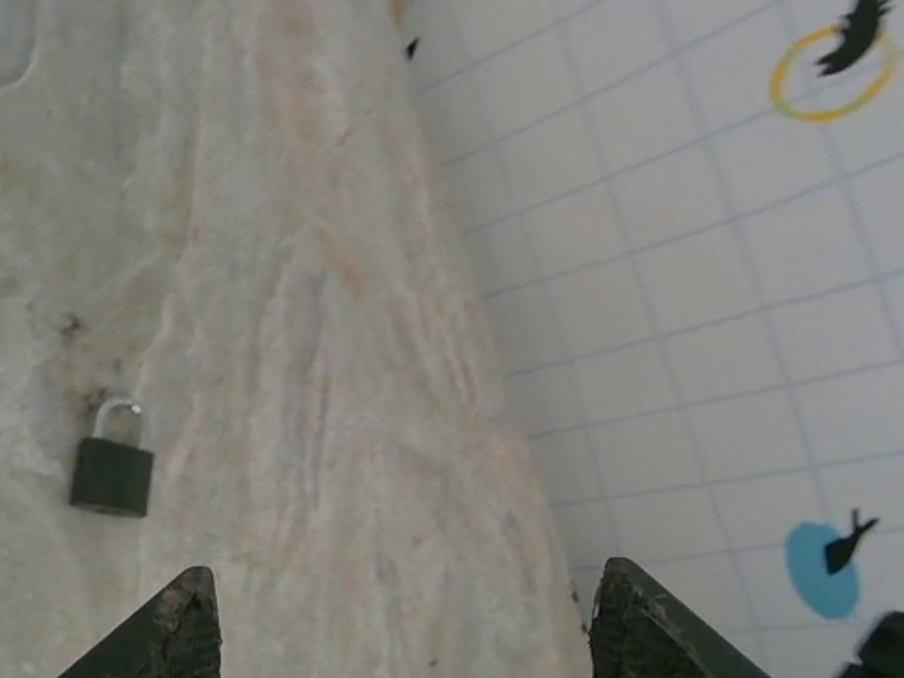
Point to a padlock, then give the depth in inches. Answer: (112, 467), 11.8 in
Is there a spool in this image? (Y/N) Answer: N
